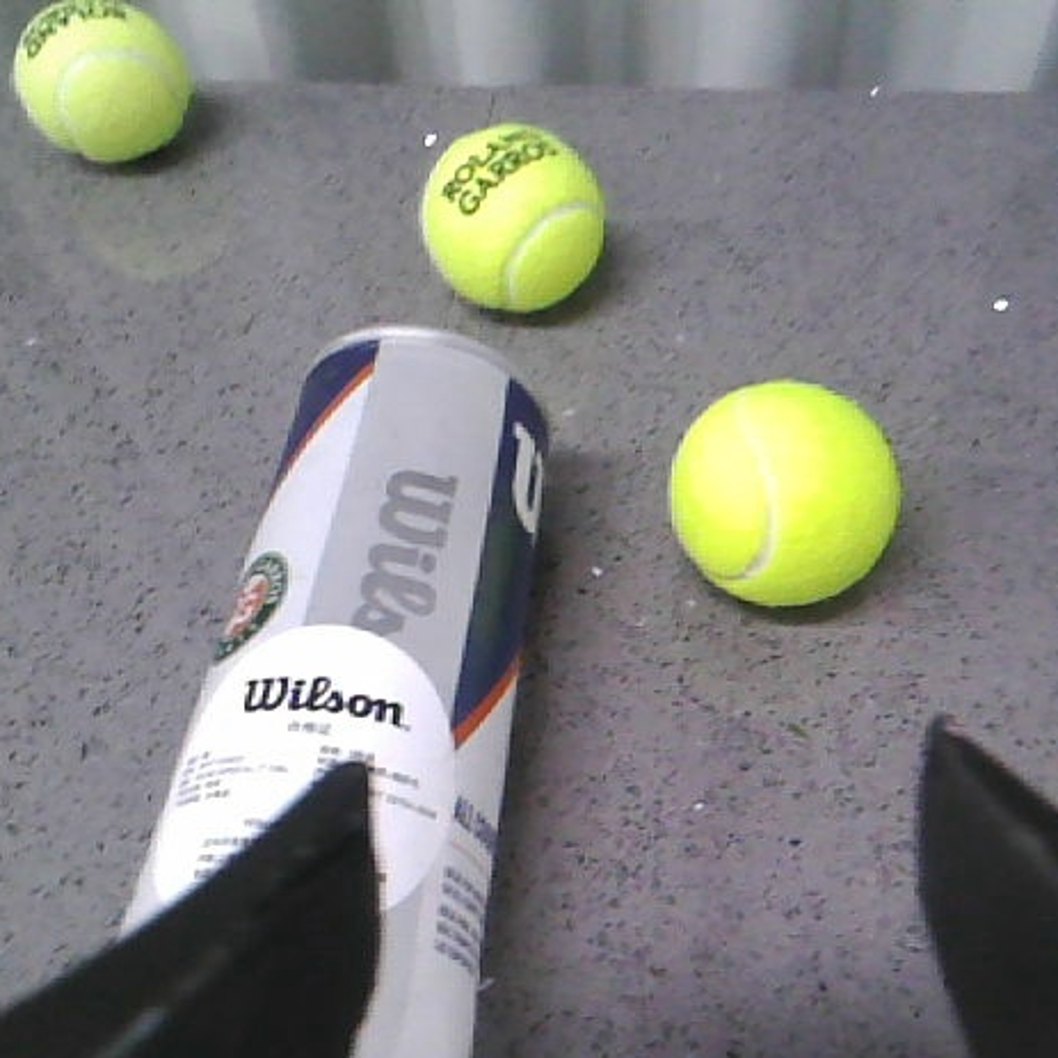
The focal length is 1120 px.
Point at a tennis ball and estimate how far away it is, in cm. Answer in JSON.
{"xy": [784, 478], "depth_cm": 30.9}
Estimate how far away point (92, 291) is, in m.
0.451
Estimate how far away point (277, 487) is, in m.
0.301
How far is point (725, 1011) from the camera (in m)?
0.271
